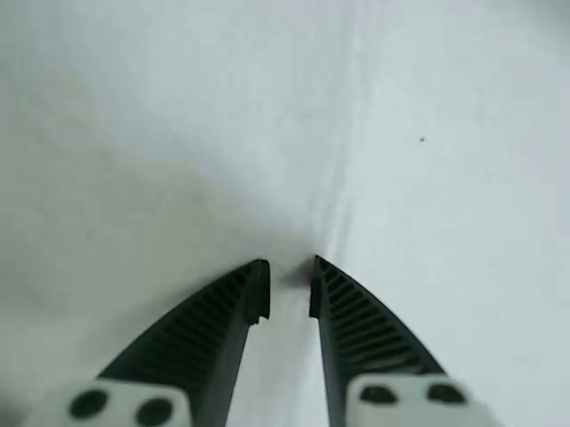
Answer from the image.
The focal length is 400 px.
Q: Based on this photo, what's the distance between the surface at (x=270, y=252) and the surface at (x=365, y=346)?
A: 5.6 cm
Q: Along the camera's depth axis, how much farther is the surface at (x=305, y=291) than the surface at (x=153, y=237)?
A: 2.0 cm
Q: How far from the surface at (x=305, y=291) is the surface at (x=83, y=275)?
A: 7.5 cm
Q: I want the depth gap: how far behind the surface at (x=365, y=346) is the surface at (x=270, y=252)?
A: 4.8 cm
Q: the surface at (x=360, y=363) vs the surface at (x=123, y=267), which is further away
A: the surface at (x=123, y=267)
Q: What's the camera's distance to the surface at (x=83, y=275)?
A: 12.6 cm
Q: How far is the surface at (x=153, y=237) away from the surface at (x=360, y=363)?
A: 7.4 cm
